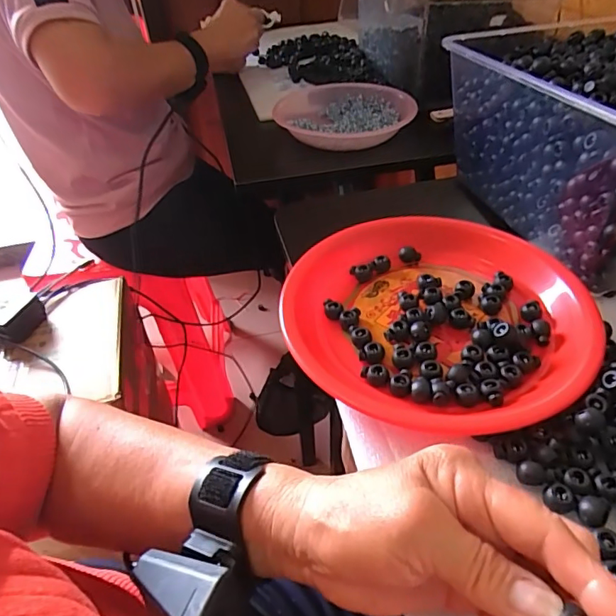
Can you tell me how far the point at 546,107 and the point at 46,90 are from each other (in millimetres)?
659

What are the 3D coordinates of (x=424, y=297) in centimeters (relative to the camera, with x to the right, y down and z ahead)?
(9.5, -0.9, 40.4)

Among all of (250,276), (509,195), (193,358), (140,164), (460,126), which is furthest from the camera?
(250,276)

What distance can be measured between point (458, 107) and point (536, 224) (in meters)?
0.181

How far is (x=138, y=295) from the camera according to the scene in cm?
96.7

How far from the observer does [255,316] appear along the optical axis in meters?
1.550

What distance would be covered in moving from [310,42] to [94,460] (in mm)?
901

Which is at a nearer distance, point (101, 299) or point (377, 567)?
point (377, 567)

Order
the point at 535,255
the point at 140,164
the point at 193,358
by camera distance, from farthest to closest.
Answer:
the point at 193,358, the point at 140,164, the point at 535,255

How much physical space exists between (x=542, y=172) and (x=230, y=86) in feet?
1.992

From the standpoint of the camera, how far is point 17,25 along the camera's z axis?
0.586 metres

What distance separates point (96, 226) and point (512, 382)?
0.761m

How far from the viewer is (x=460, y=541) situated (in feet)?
0.669

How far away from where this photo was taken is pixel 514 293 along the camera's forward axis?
0.414m

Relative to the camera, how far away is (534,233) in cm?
46.1

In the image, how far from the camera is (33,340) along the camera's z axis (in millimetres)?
785

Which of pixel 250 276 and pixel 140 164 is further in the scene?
pixel 250 276

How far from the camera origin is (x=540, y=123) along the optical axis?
0.404m

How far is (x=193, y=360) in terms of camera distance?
1106 mm

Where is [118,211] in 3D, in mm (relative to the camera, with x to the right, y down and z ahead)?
(-322, -165, 833)

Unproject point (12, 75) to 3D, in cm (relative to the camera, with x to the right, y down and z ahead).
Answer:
(-41.3, -32.5, 68.3)

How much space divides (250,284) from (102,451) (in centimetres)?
127.5

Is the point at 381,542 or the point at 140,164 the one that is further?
the point at 140,164
